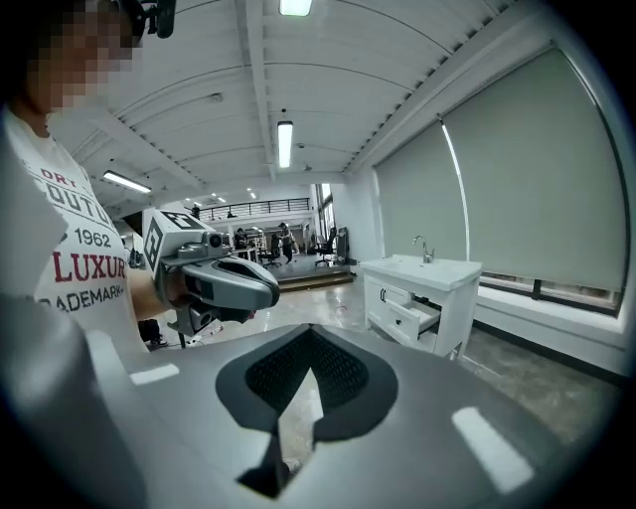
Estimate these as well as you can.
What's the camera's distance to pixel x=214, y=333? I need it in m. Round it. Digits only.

1.7

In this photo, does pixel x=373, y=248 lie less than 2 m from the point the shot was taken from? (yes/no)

no

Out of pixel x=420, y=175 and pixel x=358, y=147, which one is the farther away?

pixel x=358, y=147

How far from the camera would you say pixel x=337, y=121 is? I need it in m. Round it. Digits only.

2.0

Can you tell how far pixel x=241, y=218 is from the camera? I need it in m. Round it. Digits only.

4.7

